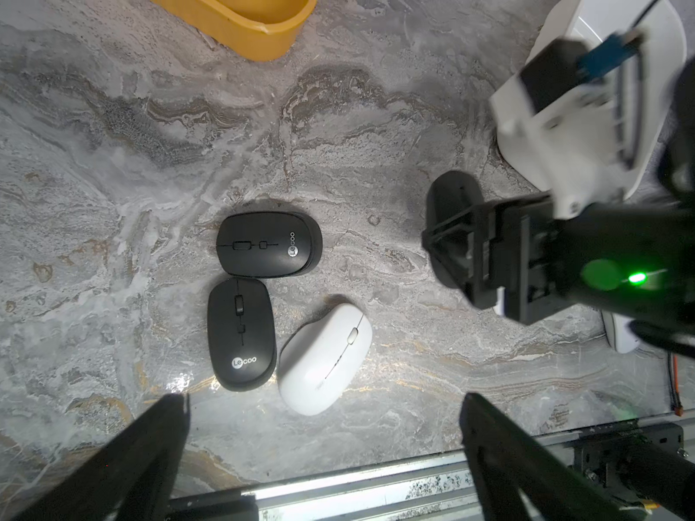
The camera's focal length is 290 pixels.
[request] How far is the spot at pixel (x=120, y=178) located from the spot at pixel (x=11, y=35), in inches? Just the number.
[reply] 5.2
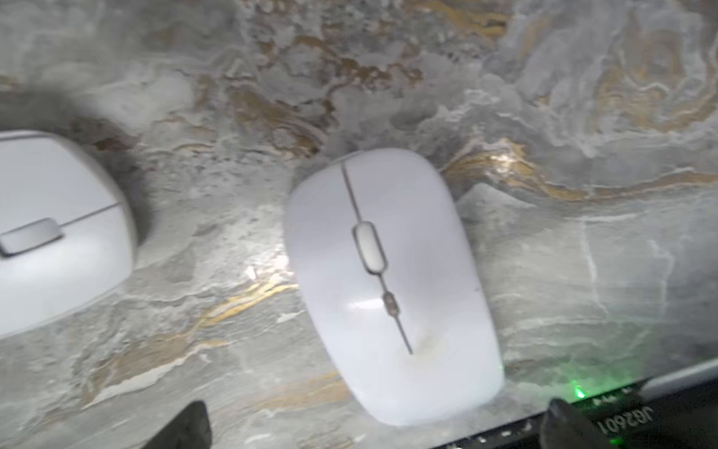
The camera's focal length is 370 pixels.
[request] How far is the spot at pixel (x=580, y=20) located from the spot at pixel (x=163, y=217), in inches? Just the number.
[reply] 5.9
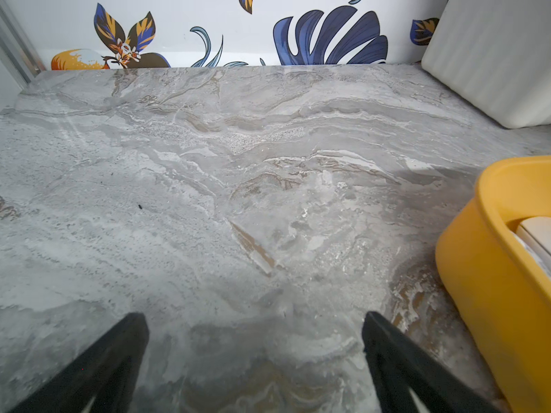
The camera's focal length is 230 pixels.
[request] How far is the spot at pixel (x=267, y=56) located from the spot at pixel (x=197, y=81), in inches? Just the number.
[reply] 4.9
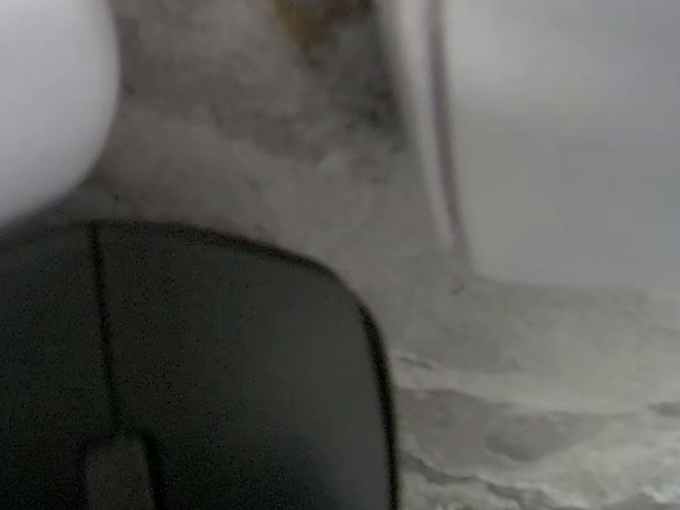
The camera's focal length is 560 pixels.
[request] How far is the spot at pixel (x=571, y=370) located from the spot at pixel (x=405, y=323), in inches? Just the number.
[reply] 1.1
